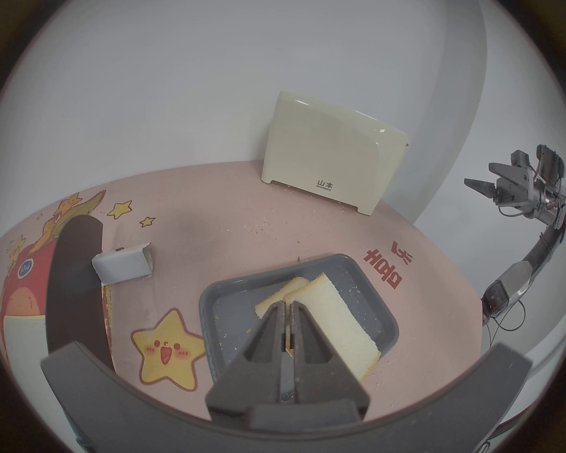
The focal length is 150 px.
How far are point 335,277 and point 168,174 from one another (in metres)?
0.320

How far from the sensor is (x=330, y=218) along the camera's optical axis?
9.41 inches

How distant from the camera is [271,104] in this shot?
0.915 ft

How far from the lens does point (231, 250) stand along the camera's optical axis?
15.4cm

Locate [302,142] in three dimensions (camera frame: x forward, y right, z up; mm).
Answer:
(219, 25, 130)

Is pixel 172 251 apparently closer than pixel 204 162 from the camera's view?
Yes

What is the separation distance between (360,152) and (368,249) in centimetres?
14.6

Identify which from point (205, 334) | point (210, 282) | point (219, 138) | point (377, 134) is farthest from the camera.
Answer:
point (219, 138)

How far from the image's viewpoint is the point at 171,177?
9.16 inches

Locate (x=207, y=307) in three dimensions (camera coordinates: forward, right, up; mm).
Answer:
(102, -60, -62)

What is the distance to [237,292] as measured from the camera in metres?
0.120

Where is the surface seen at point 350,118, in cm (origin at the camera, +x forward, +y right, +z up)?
(18.3, 9.2, 15.4)

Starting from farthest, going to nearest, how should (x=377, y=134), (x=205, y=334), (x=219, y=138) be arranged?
(x=219, y=138)
(x=377, y=134)
(x=205, y=334)

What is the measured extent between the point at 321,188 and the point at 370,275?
0.158 meters

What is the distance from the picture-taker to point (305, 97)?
0.182 meters

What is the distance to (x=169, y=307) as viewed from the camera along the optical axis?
3.80 inches

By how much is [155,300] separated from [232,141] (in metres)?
0.312

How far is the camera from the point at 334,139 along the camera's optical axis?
206 millimetres

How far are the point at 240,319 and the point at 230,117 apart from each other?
334mm

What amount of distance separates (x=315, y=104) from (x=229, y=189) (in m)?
0.184

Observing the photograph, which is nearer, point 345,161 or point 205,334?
point 205,334

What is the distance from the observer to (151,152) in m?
0.212

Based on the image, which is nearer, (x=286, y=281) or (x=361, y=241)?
(x=286, y=281)
